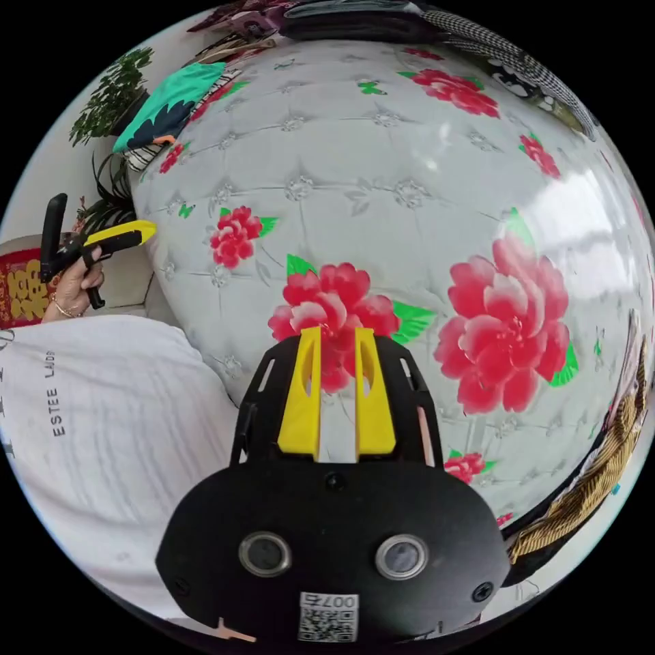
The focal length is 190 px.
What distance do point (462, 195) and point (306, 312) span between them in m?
0.196

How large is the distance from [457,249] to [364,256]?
87 mm

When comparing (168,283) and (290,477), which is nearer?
(290,477)

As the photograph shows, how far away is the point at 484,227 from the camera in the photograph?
0.417ft

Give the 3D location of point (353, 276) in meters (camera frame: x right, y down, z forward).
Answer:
(0.025, -0.050, 0.169)

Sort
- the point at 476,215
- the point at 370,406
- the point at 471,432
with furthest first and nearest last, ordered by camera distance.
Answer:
the point at 471,432
the point at 476,215
the point at 370,406

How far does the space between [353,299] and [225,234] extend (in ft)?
0.588

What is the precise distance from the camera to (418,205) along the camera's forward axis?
143mm

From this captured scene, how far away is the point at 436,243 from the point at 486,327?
0.296 feet

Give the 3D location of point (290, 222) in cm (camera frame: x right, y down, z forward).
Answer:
(-3.7, -11.4, 17.9)

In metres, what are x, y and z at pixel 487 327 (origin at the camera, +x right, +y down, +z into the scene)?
(0.151, -0.004, 0.142)

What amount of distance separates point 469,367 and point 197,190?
0.431 metres

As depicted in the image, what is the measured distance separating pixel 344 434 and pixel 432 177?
28.4 cm

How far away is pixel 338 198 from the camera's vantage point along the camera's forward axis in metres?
0.164

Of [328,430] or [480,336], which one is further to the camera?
[328,430]

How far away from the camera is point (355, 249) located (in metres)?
0.167

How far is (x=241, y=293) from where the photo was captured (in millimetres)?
203

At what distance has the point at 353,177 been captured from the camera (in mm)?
156

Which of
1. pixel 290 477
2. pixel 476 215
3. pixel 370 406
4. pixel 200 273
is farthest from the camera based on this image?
pixel 200 273

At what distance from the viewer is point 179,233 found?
0.229 metres

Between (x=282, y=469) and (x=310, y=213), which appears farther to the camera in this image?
(x=310, y=213)

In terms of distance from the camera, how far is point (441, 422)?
17.0cm

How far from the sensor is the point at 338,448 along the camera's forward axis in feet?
0.653
